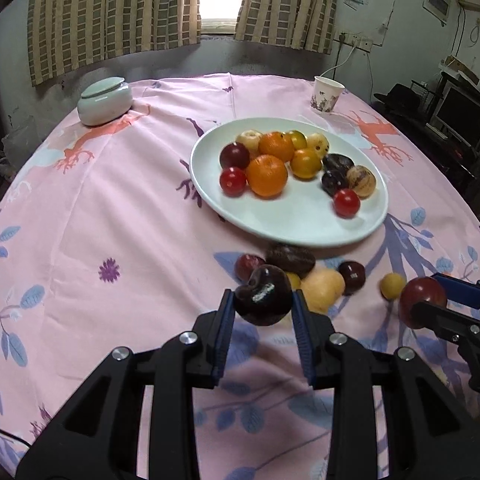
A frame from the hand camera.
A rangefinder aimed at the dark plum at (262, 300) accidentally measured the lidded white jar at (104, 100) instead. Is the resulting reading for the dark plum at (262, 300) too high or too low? Too high
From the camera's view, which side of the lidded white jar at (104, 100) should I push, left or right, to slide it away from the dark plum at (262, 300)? Right
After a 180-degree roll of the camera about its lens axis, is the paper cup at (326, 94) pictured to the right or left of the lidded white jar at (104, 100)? Left
